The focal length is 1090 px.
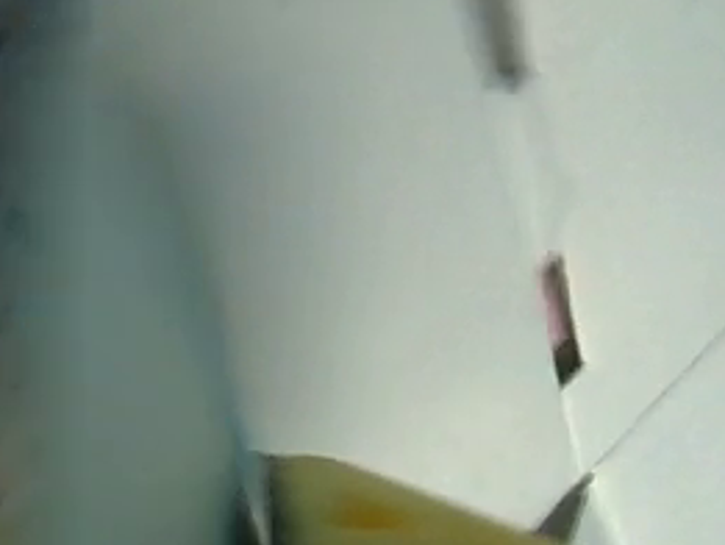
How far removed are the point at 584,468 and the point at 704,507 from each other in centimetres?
3.0

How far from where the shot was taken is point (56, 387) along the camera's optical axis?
4.03 inches

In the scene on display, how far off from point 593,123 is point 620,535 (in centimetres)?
5.9

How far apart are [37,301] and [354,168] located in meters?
0.04

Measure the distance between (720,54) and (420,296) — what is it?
57mm

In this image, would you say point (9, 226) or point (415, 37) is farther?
point (415, 37)

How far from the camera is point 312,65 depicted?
10.8cm

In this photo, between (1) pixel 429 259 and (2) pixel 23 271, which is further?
(1) pixel 429 259

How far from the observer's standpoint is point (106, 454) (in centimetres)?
10.7

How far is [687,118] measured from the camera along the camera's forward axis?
14.7cm

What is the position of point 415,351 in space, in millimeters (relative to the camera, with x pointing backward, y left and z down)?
(-126, -6, 9)

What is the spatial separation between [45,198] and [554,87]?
0.209 ft

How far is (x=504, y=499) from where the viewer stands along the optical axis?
5.60 inches

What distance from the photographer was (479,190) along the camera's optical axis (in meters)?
0.13

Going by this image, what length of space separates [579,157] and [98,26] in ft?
0.21

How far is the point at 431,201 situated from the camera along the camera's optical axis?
0.12 m

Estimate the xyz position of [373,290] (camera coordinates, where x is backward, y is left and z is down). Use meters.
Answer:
(-0.120, -0.001, 0.002)

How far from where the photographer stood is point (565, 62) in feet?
0.43

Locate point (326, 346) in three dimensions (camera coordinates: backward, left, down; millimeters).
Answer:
(-117, 4, 8)

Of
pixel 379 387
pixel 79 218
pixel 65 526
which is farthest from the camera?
pixel 379 387

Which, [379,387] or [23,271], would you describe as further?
[379,387]

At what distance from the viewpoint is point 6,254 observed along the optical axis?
0.314 ft

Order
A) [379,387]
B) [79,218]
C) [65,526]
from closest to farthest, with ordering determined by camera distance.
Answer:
1. [65,526]
2. [79,218]
3. [379,387]
